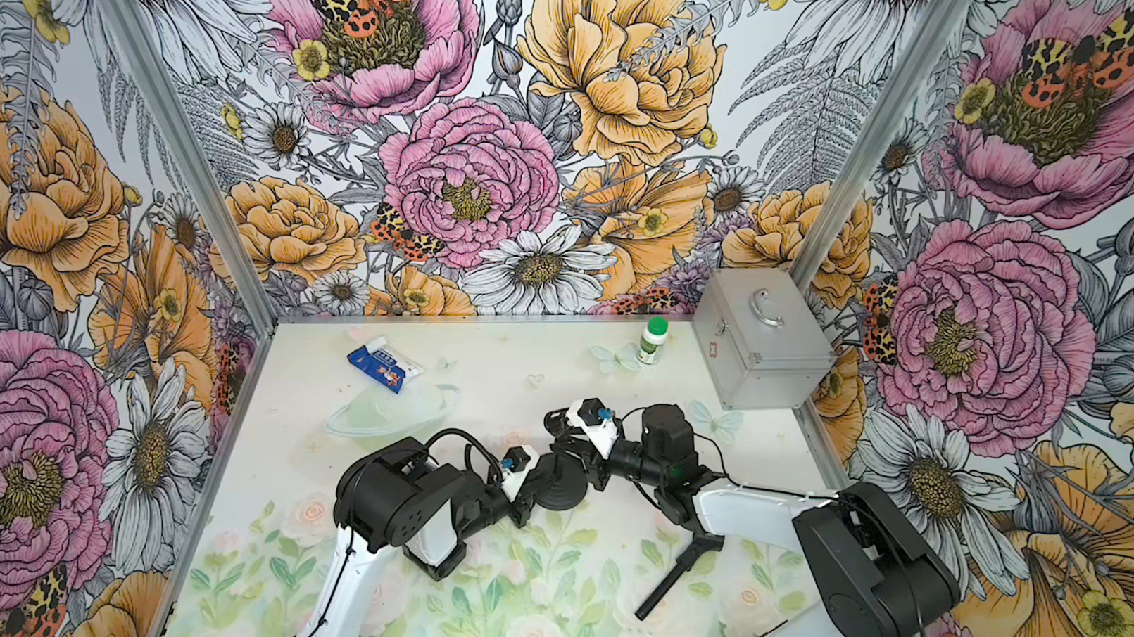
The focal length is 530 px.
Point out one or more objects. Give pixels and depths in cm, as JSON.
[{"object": "blue gauze bandage packet", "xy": [393, 370], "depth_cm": 109.8}, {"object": "white green-capped pill bottle", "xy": [654, 334], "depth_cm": 109.1}]
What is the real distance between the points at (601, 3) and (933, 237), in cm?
62.0
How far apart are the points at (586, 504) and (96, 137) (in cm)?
93.4
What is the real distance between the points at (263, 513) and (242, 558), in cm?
8.0
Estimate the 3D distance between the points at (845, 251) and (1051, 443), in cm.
49.9
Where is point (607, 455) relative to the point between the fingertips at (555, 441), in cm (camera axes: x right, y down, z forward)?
7.0, 1.0, -8.1
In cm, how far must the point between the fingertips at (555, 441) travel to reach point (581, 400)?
12.7
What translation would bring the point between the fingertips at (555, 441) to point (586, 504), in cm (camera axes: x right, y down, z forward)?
6.3, 12.2, 7.2
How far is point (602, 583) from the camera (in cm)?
86.3
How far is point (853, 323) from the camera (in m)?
1.013
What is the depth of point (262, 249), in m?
1.127
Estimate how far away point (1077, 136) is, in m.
0.621
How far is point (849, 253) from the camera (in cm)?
102.2
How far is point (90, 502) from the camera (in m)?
0.738
